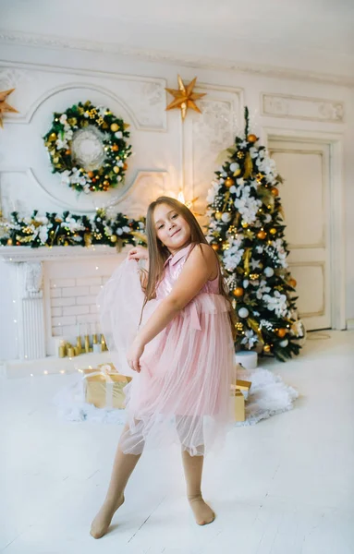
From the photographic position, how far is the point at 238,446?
251 cm

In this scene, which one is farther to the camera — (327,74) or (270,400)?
(327,74)

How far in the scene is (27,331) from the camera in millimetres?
4223

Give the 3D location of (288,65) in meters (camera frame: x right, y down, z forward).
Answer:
(1.18, -2.25, 5.02)

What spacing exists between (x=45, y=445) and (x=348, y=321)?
4.14 metres

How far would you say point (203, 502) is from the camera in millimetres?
1880

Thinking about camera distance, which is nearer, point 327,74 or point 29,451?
point 29,451

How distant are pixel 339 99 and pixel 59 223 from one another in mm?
3553

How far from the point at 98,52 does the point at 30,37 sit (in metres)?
0.61

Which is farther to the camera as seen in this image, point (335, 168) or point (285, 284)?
point (335, 168)

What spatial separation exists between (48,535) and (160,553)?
430mm

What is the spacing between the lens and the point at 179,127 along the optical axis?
4.75 m

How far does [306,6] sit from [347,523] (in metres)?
3.74

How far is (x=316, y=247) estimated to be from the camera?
5.52m

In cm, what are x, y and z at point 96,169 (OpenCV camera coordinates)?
(-74, -99, 438)

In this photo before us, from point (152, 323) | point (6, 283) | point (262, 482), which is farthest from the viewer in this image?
point (6, 283)

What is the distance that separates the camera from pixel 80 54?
171 inches

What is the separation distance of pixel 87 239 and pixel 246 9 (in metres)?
2.32

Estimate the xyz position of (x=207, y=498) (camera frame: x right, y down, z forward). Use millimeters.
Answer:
(128, 932, 1997)

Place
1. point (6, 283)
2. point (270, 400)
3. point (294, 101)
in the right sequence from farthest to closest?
point (294, 101) > point (6, 283) > point (270, 400)

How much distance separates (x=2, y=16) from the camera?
12.5 feet

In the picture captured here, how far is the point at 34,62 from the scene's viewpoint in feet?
13.7

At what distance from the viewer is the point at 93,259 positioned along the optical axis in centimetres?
447
